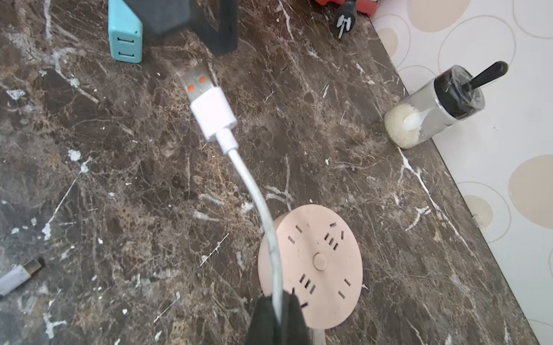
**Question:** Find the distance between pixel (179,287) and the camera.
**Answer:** 21.4cm from the camera.

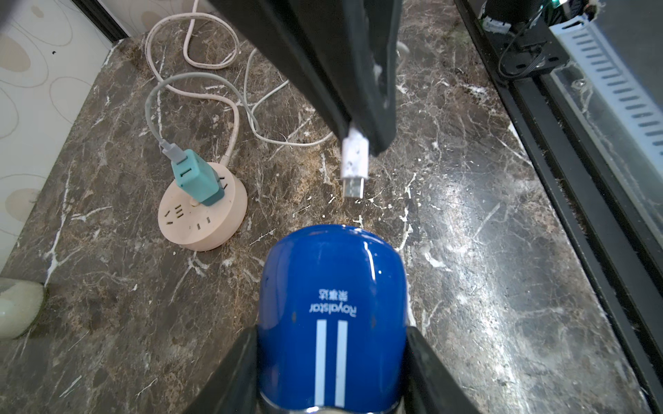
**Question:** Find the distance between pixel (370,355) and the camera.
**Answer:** 7.6cm from the camera.

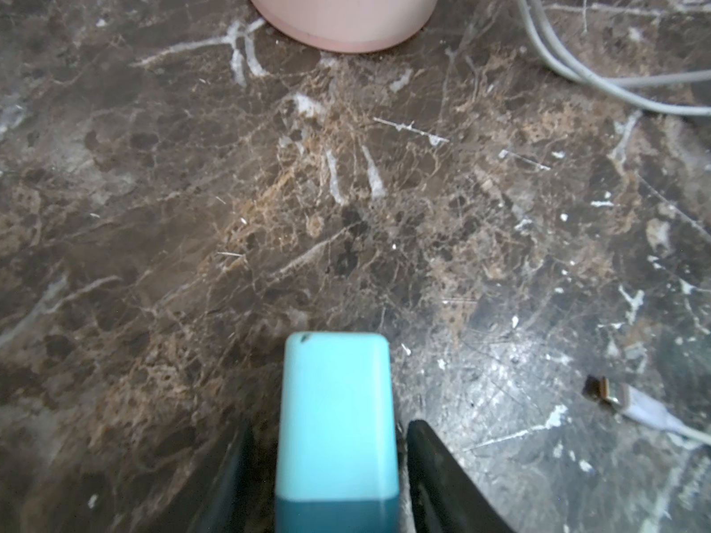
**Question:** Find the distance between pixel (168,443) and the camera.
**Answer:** 9.3cm from the camera.

